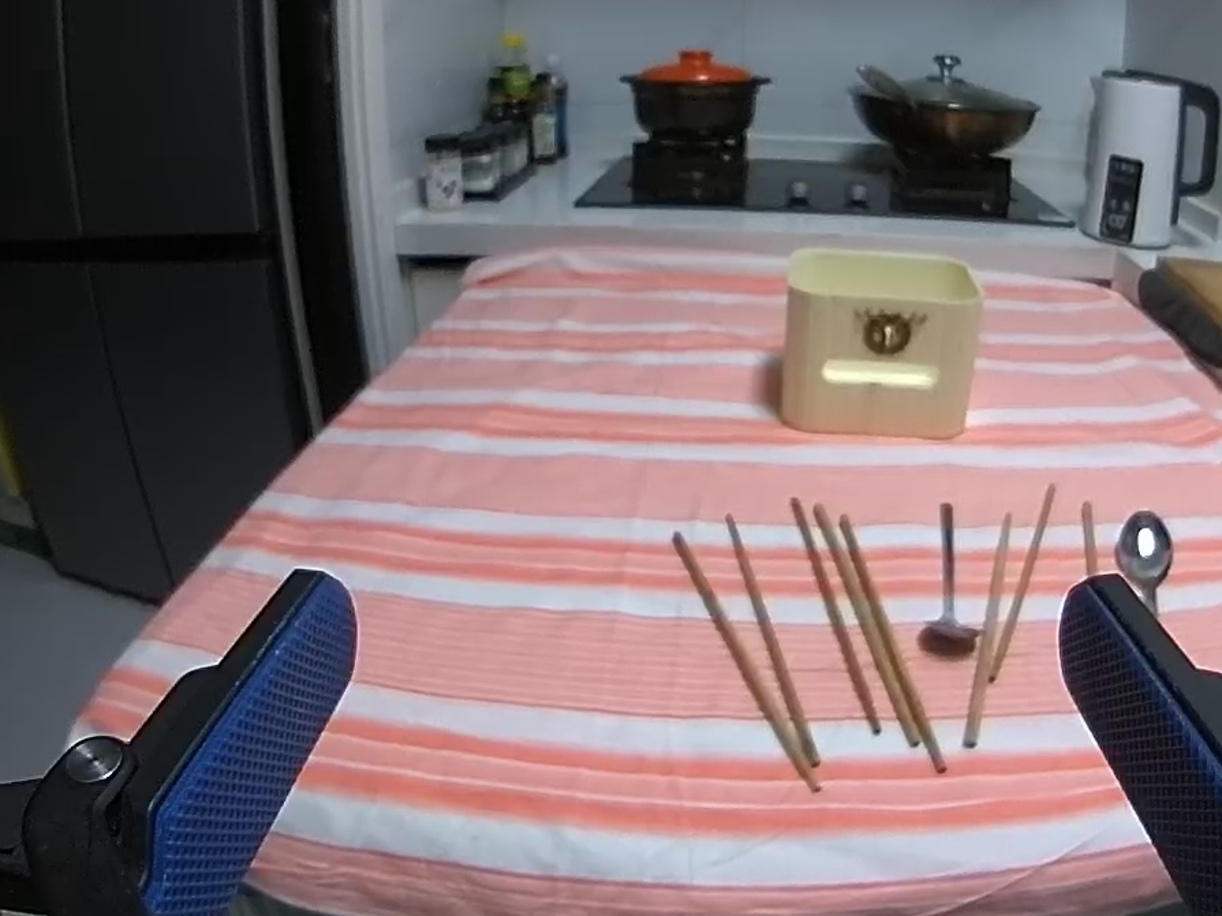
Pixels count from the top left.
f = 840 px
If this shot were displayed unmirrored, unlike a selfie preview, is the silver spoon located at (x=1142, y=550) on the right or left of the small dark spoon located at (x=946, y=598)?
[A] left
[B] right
[B] right
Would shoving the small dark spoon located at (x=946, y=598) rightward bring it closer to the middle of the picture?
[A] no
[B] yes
[A] no
